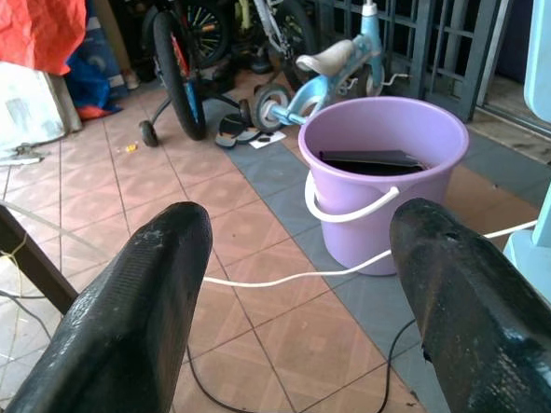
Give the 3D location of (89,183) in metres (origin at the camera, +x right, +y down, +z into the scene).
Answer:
(-0.664, -0.083, 1.345)

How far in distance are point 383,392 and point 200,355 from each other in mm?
375

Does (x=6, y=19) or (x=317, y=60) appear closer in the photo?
(x=317, y=60)

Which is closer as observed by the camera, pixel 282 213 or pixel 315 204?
pixel 315 204

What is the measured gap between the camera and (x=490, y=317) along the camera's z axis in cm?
6.0

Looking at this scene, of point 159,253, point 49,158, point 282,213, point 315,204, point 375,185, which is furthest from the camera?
point 49,158

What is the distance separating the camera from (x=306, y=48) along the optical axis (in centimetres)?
139.8

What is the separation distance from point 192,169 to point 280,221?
430 millimetres

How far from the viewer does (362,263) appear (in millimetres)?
867

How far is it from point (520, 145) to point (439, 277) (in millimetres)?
1302

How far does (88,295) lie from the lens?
0.209 feet

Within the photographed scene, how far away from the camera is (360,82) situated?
56.03 inches

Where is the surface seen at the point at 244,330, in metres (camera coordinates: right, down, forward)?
(-0.068, 0.273, 0.836)

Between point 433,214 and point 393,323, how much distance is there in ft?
2.550

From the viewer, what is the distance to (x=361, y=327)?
800mm

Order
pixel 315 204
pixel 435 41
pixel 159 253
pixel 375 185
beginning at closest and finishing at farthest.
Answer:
1. pixel 159 253
2. pixel 375 185
3. pixel 315 204
4. pixel 435 41

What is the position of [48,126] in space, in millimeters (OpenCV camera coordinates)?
(-968, -341, 1599)

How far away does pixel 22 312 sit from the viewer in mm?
939

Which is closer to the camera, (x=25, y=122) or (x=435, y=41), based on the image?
(x=435, y=41)

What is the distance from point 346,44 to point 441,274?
132.5 cm

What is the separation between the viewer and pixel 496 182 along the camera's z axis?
103.6cm

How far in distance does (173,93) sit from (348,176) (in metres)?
0.740

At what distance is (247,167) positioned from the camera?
1289mm
